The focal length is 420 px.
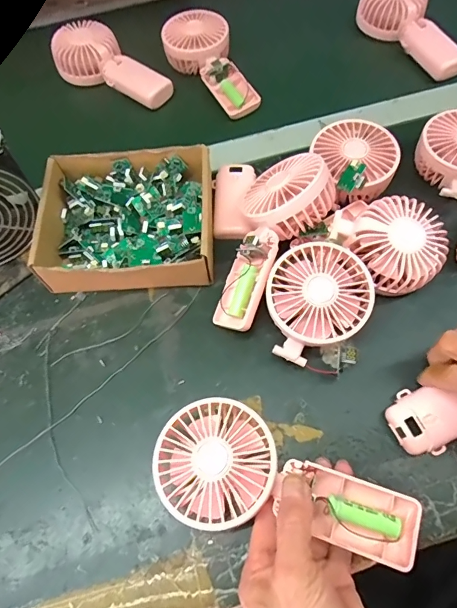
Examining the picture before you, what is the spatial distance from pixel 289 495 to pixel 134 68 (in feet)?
1.748

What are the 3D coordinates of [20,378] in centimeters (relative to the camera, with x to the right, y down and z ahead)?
(-18.8, 6.7, 37.9)

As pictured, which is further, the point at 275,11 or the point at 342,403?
the point at 275,11

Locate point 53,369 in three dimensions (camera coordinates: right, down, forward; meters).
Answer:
(-0.159, 0.060, 0.381)

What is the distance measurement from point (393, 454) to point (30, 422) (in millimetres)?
305

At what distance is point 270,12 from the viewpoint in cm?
69.0

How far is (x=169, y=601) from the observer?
0.979ft

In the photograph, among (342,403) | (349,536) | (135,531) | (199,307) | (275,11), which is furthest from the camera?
(275,11)

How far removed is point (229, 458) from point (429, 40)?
56.2 cm

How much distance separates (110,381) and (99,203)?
19.2cm

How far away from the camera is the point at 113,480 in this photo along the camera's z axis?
338mm

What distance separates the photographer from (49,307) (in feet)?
1.354

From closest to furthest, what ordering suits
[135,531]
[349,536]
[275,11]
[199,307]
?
[349,536], [135,531], [199,307], [275,11]

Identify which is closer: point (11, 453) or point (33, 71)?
point (11, 453)

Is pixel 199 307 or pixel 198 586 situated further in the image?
pixel 199 307

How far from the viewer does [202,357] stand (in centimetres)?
38.0

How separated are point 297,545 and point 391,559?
7.7cm

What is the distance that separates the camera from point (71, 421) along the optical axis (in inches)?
14.03

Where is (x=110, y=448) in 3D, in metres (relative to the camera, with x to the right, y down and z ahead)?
(-0.098, 0.121, 0.349)

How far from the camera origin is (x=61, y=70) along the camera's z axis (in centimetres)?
55.8

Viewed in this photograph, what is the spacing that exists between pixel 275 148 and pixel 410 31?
25.3 cm

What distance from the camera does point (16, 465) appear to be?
0.344m

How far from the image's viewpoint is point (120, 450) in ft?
1.140
